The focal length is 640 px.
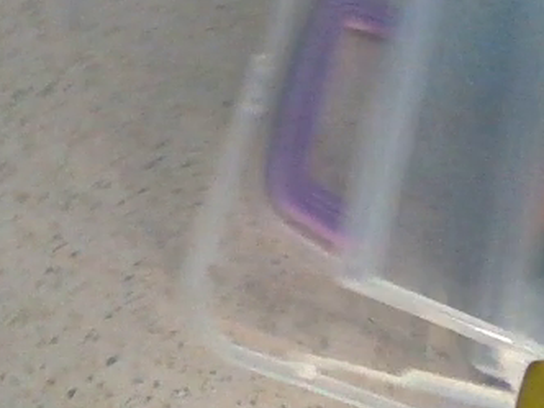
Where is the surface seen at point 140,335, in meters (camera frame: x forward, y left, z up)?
(0.256, 0.053, -0.052)

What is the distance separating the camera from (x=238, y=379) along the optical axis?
270 millimetres

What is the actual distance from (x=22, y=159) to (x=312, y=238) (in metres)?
0.133

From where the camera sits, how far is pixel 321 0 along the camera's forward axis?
0.329 m

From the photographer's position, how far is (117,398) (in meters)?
0.248

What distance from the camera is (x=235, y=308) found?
276mm

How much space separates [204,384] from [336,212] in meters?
0.097

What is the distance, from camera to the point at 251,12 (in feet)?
1.014

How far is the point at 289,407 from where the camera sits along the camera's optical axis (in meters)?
0.278

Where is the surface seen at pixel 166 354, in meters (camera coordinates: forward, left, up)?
(0.259, 0.043, -0.061)

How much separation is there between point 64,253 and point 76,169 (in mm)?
35

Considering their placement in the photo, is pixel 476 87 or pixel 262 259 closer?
pixel 262 259

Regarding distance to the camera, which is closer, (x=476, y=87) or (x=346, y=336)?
(x=346, y=336)

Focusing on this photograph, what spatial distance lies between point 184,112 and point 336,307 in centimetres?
11.2

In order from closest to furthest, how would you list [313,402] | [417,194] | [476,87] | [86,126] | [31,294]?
[31,294] → [86,126] → [313,402] → [417,194] → [476,87]

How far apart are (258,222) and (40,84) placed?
0.112 metres

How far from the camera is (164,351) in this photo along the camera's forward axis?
0.851ft

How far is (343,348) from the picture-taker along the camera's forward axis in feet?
0.964

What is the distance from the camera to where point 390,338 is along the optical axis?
0.305 m

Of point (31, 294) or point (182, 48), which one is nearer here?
point (31, 294)

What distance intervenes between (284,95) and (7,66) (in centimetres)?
12.8

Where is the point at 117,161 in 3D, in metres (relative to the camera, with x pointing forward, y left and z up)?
(0.266, 0.066, 0.018)

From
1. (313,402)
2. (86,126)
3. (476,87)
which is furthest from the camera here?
(476,87)
